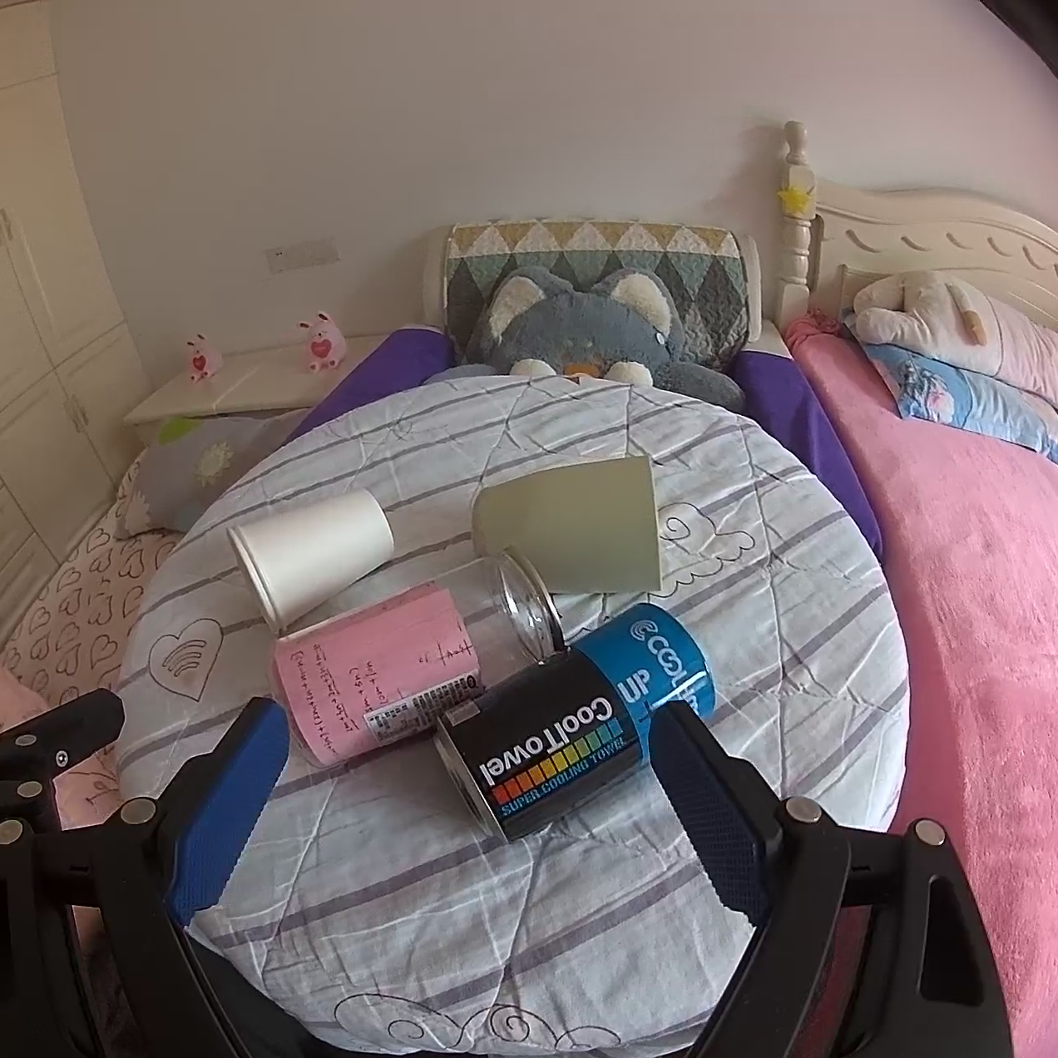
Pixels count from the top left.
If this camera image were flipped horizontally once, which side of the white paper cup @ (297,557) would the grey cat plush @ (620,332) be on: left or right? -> left
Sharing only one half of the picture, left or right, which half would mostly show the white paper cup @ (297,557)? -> left
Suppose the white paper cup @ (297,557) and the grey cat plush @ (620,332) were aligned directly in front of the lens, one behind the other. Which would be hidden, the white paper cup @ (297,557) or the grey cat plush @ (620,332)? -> the grey cat plush
